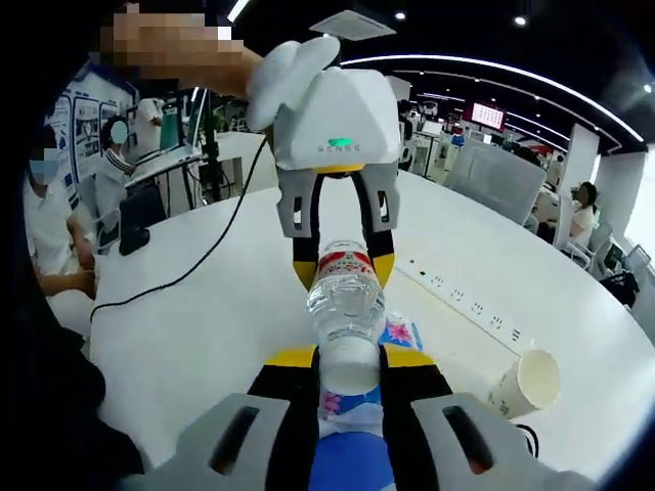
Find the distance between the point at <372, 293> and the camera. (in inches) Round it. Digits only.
5
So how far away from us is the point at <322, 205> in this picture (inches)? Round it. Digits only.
23
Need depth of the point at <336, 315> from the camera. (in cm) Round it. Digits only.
11
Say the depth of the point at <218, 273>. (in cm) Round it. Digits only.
32
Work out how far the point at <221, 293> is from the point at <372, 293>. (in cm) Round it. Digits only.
27
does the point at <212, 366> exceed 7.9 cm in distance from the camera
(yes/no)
Yes
